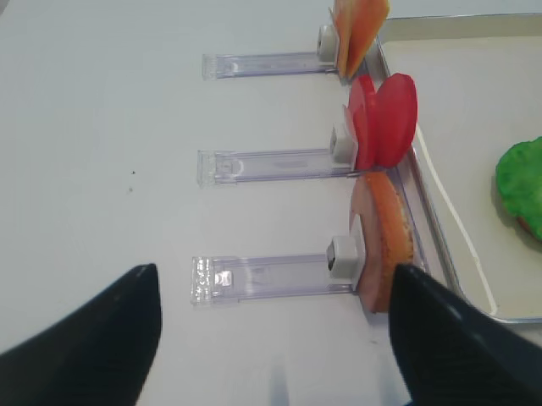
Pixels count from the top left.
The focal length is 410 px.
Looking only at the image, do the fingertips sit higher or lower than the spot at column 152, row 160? Lower.
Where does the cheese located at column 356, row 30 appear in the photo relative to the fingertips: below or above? Above.
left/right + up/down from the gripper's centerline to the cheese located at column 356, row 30 89 mm right, 62 mm up.
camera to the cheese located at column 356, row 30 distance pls 425 mm.
